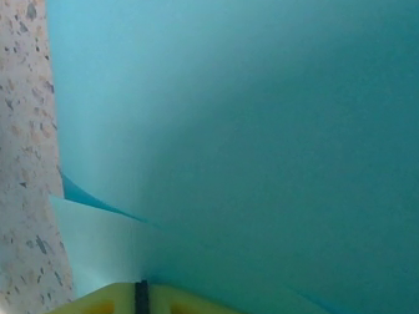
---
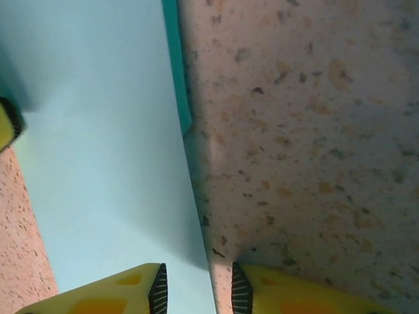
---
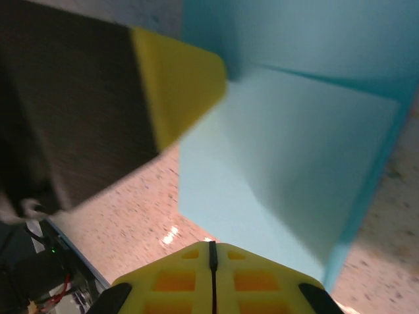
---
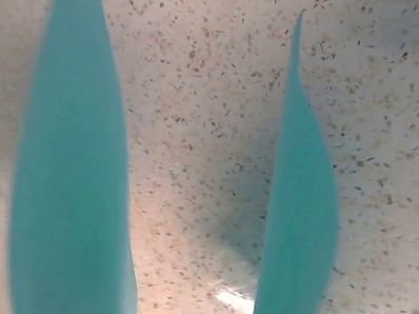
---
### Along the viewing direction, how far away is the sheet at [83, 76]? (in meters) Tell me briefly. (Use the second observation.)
The sheet at [83, 76] sits about 0.100 metres away.

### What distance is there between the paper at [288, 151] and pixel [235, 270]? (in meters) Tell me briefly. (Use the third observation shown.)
Somewhere around 0.051 metres.

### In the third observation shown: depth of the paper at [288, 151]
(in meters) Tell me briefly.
Depth: 0.100 metres.

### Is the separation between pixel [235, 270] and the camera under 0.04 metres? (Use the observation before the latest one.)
no

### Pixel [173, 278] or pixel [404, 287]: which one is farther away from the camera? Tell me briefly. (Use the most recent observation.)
Pixel [173, 278] is the more distant one.

